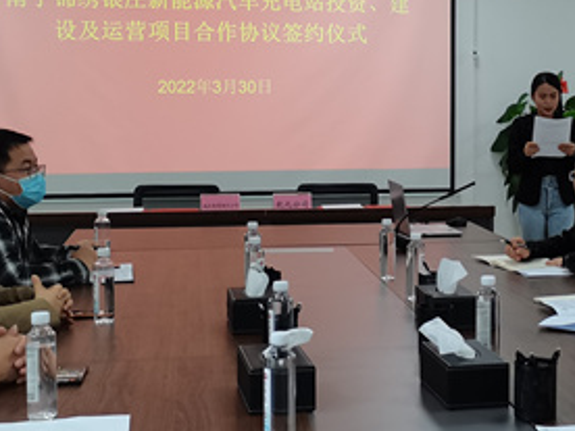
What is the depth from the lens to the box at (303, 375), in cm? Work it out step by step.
Opposite edges: (236, 379), (316, 379)
Actual size across the line of sight ≈ 16.9 cm
Size in pixels = 316 − 236 = 80 px
Focal length ≈ 1250 px
Depth = focal length × actual size ÷ size in pixels = 1250 × 16.9 ÷ 80 = 264.1 cm
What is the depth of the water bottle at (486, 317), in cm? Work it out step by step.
Opposite edges: (486, 274), (486, 347)
Actual size across the line of sight ≈ 17.8 cm
Size in pixels = 347 − 274 = 73 px
Depth = focal length × actual size ÷ size in pixels = 1250 × 17.8 ÷ 73 = 304.8 cm
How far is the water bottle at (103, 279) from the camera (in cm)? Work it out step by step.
Opposite edges: (103, 245), (103, 324)
Actual size across the line of sight ≈ 22.0 cm
Size in pixels = 324 − 245 = 79 px
Depth = focal length × actual size ÷ size in pixels = 1250 × 22.0 ÷ 79 = 348.1 cm
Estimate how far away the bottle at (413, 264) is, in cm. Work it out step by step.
Opposite edges: (413, 230), (413, 306)
Actual size across the line of sight ≈ 23.0 cm
Size in pixels = 306 − 230 = 76 px
Depth = focal length × actual size ÷ size in pixels = 1250 × 23.0 ÷ 76 = 378.3 cm
